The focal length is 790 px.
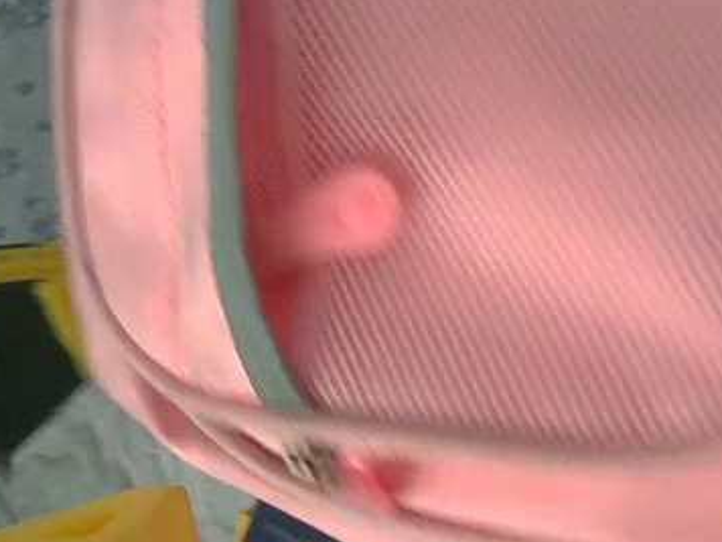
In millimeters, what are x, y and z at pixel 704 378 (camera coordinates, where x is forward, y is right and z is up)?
(116, 52, -16)

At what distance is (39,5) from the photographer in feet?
1.869

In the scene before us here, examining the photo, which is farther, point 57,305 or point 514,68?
point 57,305

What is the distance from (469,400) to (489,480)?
0.062 feet

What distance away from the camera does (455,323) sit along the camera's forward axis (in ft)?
0.434

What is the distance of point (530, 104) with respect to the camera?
126 mm

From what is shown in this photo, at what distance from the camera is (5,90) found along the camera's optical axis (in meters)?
0.586

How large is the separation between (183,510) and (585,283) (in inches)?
2.63

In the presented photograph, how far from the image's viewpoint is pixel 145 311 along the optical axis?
0.539 ft

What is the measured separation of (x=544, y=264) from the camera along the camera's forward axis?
12.6 centimetres

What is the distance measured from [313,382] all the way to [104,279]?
5.6cm

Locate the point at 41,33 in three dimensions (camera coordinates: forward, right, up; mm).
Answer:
(579, -224, 169)

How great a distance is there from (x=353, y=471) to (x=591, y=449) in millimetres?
47

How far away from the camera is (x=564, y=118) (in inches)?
4.88

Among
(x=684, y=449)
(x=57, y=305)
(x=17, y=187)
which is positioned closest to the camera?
(x=684, y=449)

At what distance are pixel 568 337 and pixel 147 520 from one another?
0.068m

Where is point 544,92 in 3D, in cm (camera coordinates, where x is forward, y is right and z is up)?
(12.5, 3.0, 2.9)

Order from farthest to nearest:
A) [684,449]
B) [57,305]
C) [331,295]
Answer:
[57,305] > [331,295] > [684,449]

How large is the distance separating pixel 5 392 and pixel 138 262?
116 mm

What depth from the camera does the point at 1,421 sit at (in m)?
0.258

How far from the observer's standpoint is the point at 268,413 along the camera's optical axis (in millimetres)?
144
